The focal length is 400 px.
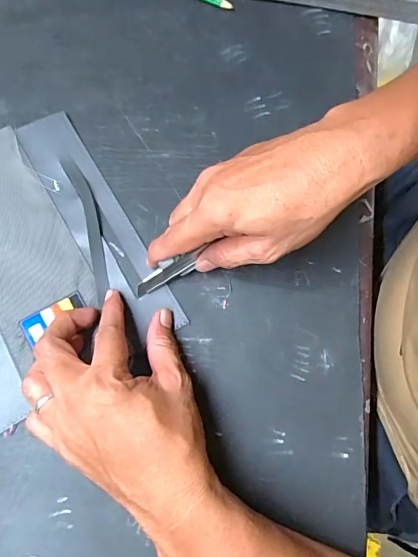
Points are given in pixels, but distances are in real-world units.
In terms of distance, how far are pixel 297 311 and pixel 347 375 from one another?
62 millimetres

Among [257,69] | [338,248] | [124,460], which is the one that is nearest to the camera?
[124,460]

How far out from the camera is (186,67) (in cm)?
38.1

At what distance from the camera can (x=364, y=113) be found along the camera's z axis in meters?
0.25

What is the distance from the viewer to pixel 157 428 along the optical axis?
242 millimetres

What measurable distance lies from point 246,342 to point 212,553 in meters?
0.14

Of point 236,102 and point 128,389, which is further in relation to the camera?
point 236,102

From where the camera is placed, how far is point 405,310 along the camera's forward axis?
12.37 inches

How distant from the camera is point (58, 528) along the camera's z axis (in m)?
0.28

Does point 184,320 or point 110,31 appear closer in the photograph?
point 184,320

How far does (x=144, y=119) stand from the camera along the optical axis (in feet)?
1.20

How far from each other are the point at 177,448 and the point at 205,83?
31.4 centimetres

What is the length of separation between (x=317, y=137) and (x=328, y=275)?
125mm

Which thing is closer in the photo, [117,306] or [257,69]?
[117,306]

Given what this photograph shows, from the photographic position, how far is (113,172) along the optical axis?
35.1 cm

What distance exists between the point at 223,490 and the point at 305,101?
0.33 meters

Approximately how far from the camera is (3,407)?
0.30 meters

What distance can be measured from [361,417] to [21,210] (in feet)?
1.05

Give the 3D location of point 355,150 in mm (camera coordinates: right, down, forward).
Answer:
(86, -76, 238)

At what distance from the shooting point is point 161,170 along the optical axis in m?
0.35

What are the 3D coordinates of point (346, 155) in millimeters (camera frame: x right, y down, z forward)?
(81, -73, 238)

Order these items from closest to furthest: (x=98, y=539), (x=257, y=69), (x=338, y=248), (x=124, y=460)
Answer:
(x=124, y=460), (x=98, y=539), (x=338, y=248), (x=257, y=69)

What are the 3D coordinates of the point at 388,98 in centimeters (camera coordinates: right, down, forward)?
(11.1, -11.1, 24.9)
